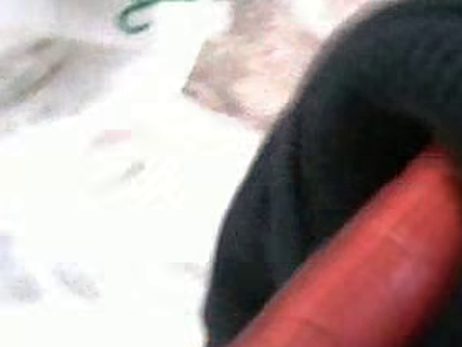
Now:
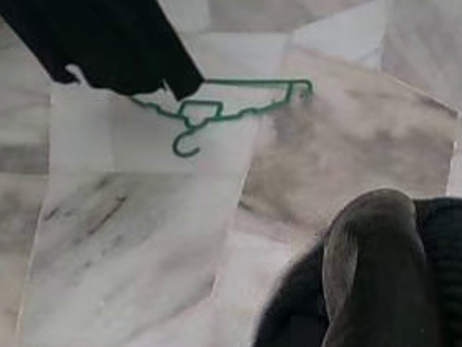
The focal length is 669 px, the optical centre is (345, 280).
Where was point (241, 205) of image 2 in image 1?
[185, 89]
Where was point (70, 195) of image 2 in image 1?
[1, 55]
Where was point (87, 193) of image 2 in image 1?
[19, 55]
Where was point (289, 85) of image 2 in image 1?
out of view
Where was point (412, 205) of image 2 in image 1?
on the gripper
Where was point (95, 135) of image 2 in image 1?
out of view
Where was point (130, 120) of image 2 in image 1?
out of view
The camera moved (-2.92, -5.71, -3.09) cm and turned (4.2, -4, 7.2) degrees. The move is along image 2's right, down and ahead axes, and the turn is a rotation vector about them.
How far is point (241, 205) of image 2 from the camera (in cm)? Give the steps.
In image 1: (185, 89)
Lens distortion: small
Corrected for the turn = (185, 89) rotated by (-4.2, 4, -7.2) degrees = (217, 161)
Shift in y = 161 - 205 = -44 px
Pixels from centre = 161 - 280 = -119 px
Depth = (focal length × move down - pixels from centre × move ahead) / shift = (669 × (-5.71) - (-119) × (-3.09)) / (-44) = (-3819.99 - 367.71) / (-44) = -4187.7 / (-44) = 95.2 cm
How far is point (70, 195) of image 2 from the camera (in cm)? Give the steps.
In image 1: (1, 55)
Lens distortion: small
Corrected for the turn = (1, 55) rotated by (-4.2, 4, -7.2) degrees = (43, 154)
Shift in y = 154 - 195 = -41 px
Pixels from centre = 154 - 280 = -126 px
Depth = (focal length × move down - pixels from centre × move ahead) / shift = (669 × (-5.71) - (-126) × (-3.09)) / (-41) = (-3819.99 - 389.34) / (-41) = -4209.33 / (-41) = 102.7 cm
